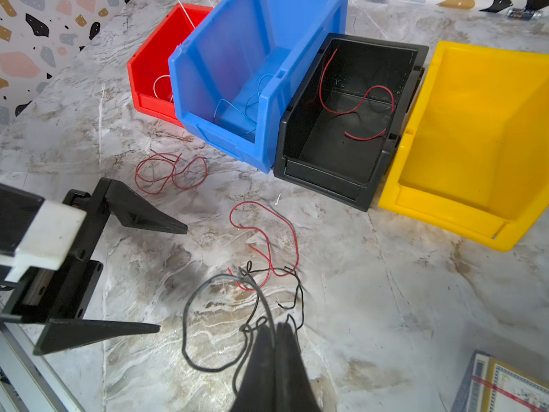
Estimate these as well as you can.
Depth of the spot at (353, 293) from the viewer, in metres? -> 0.253
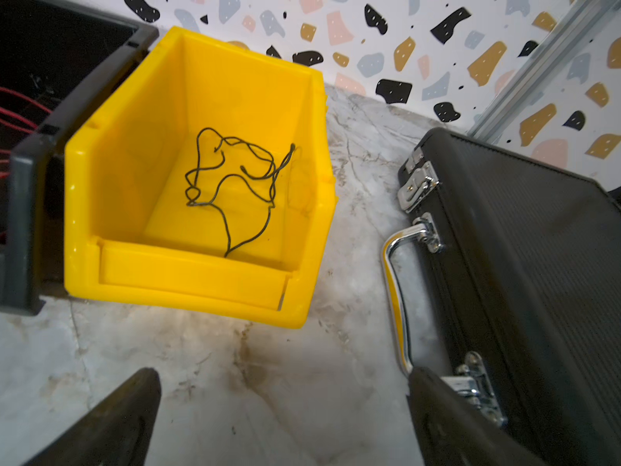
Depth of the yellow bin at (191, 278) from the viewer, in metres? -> 0.125
